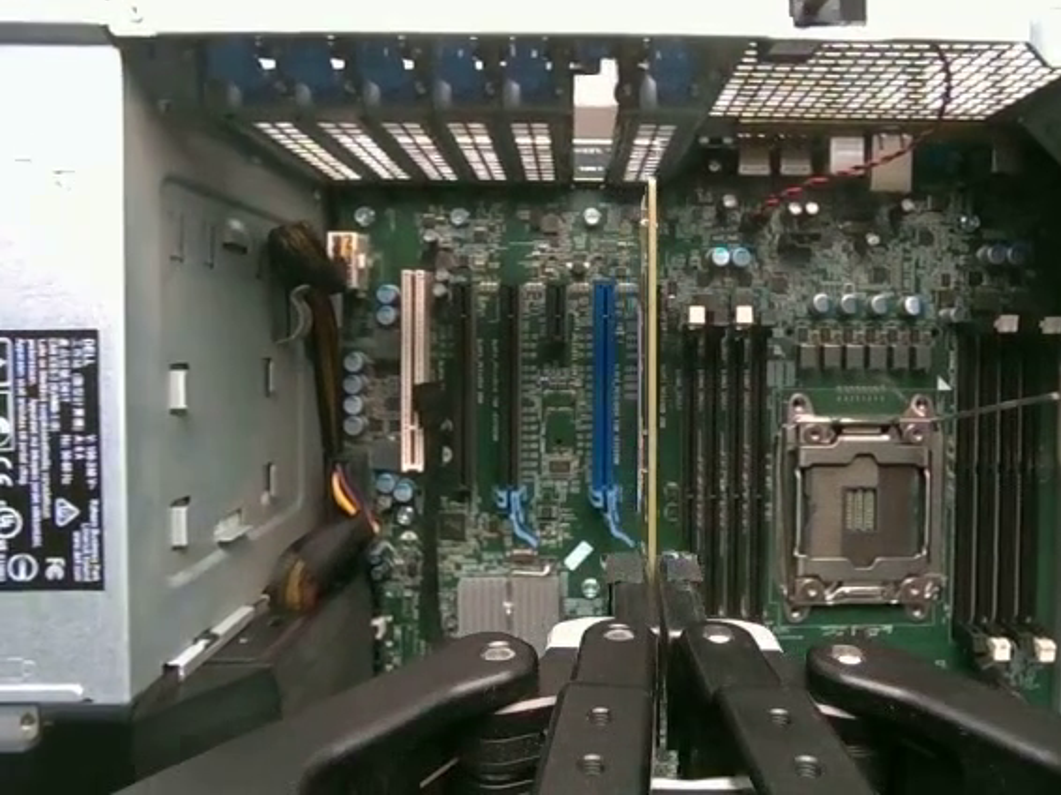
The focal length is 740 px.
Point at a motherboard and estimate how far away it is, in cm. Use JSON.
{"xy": [848, 325], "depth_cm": 33.1}
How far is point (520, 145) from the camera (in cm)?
25.8
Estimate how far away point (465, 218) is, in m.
0.33
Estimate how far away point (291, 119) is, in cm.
22.4
